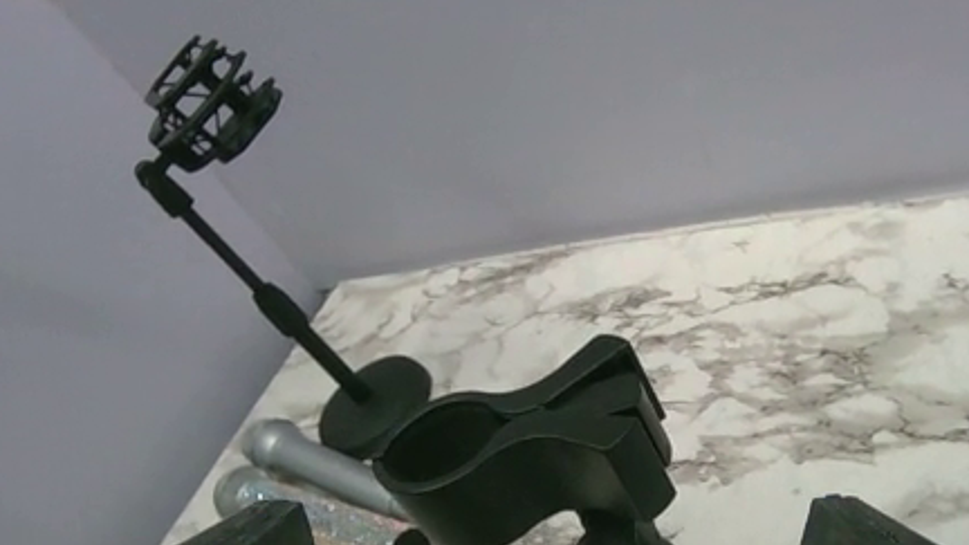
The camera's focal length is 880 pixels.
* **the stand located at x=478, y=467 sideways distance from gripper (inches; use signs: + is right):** -1
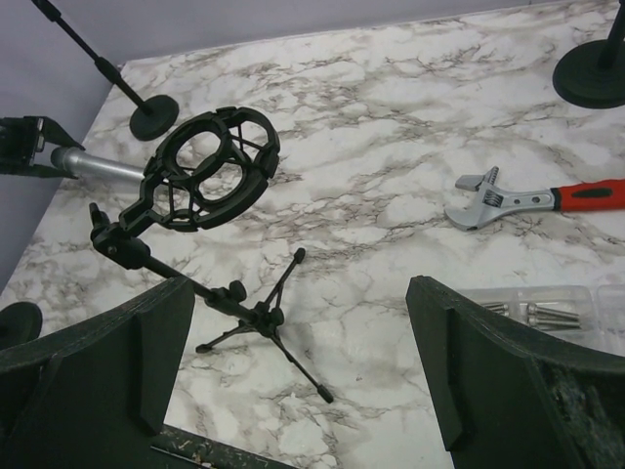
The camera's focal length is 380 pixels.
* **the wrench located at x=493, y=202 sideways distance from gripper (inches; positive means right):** 9
